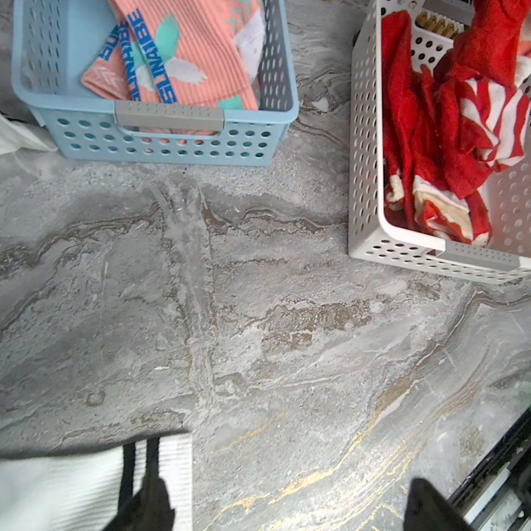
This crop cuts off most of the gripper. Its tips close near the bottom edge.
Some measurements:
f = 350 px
Prompt: Move the jaws to point at the light blue basket at [63, 29]: how far each way?
Response: 0.216 m left, 0.152 m up

Prompt: how far till the fingertips are even with the light blue basket at [63, 29]
Response: approximately 0.348 m

